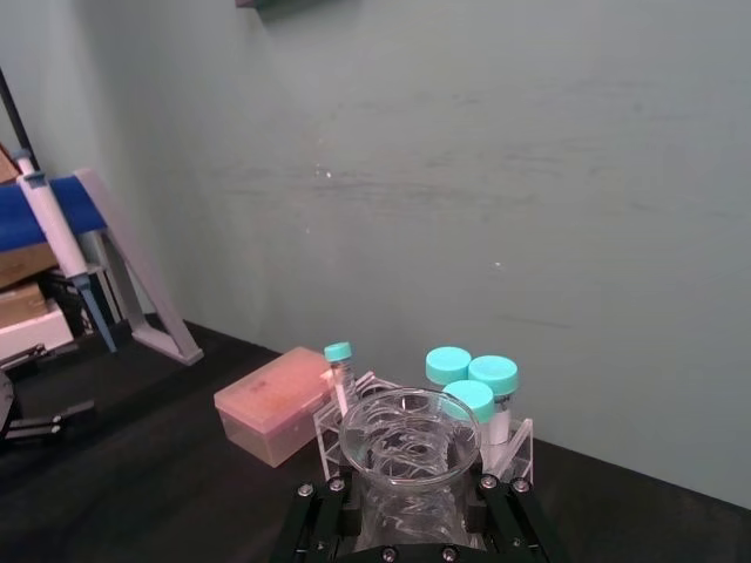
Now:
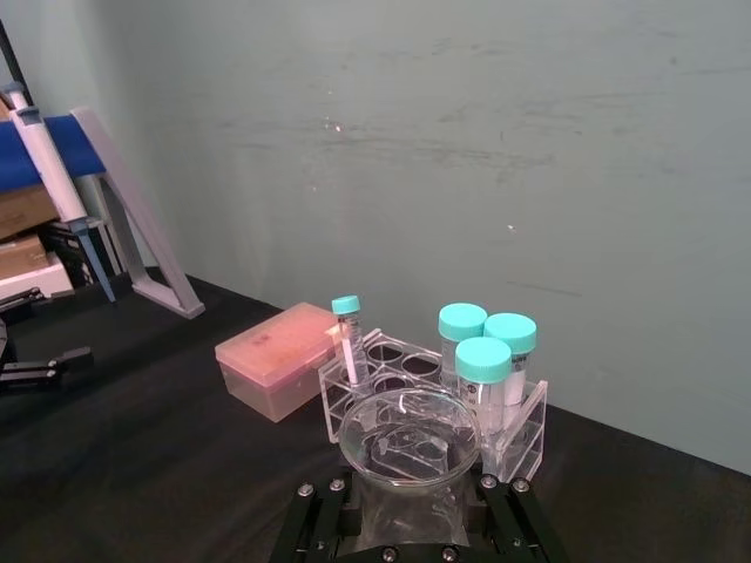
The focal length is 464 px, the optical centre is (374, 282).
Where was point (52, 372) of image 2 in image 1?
[56, 428]
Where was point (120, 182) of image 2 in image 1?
[120, 237]
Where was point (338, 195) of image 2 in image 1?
[331, 237]
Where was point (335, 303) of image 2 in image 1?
[327, 350]
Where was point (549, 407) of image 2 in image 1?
[537, 442]
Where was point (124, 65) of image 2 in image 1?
[123, 119]
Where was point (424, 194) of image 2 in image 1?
[413, 234]
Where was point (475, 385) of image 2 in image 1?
hidden
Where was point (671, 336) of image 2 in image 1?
[658, 364]
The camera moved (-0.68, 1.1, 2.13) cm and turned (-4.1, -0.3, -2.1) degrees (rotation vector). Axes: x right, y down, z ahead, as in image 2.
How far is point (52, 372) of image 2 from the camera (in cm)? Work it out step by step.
Match in image 1: (56, 428)
Lens distortion: small
Without the rotation = (56, 428) rotated by (4.1, 0.3, 2.1) degrees = (61, 380)
Disparity in x = 61 - 52 = 9 px, too small to triangulate
Estimated depth ≈ 34.7 cm
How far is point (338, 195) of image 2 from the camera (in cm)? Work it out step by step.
Match in image 1: (331, 237)
Lens distortion: small
Without the rotation = (331, 237) rotated by (4.1, 0.3, 2.1) degrees = (335, 202)
Disparity in y = 202 - 195 = 7 px, too small to triangulate
Estimated depth ≈ 87.2 cm
